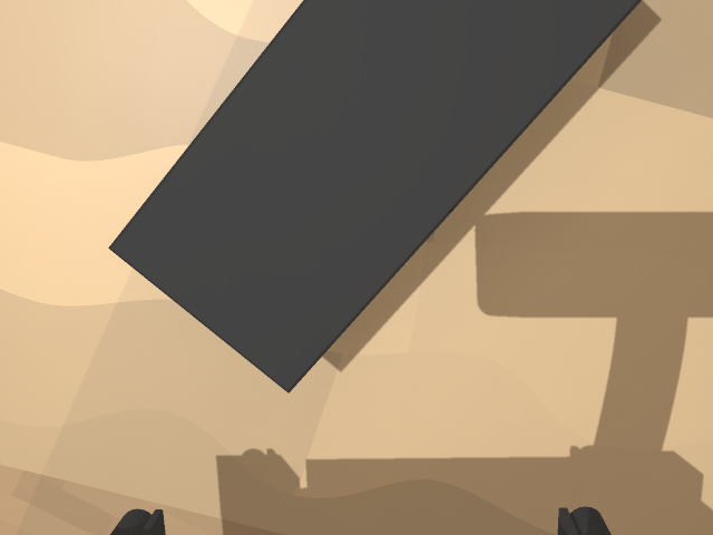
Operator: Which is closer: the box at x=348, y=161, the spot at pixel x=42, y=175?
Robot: The box at x=348, y=161.
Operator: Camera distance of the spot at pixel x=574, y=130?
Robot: 16.3 cm.
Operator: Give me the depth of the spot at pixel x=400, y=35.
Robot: 12.6 cm.
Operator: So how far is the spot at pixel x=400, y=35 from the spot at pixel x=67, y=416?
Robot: 14.7 cm.
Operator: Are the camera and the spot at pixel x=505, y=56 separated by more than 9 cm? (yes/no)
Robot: Yes.
